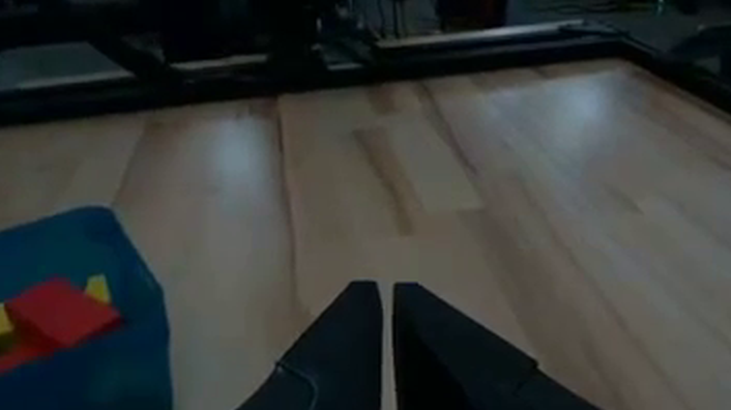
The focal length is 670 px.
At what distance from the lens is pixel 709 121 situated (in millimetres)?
591

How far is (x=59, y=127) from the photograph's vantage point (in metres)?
0.684

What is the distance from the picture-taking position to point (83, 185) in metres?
0.548

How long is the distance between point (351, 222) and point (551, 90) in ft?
1.070

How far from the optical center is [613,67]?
29.10 inches

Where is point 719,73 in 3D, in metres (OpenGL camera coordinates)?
(0.350, 0.130, -0.683)

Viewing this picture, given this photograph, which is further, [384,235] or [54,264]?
[384,235]

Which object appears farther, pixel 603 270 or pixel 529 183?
pixel 529 183

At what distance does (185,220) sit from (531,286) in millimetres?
245

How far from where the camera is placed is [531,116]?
24.52 inches

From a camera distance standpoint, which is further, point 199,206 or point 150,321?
point 199,206

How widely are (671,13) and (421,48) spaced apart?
14.283 feet

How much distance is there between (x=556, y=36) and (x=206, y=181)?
0.472 m

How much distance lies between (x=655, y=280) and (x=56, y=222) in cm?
33.1

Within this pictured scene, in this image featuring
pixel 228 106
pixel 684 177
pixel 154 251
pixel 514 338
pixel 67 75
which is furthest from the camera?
pixel 67 75

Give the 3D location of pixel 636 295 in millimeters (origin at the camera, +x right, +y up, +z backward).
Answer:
(148, -49, -377)

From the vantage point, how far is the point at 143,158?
0.592 metres

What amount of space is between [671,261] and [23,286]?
14.34 inches

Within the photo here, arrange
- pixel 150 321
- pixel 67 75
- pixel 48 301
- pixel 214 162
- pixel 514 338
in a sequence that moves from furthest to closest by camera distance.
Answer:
pixel 67 75 → pixel 214 162 → pixel 514 338 → pixel 48 301 → pixel 150 321

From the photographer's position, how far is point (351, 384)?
0.233ft

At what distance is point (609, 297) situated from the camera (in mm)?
376

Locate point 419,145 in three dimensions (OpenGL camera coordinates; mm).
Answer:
(45, 50, -578)

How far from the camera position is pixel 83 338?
11.33 inches
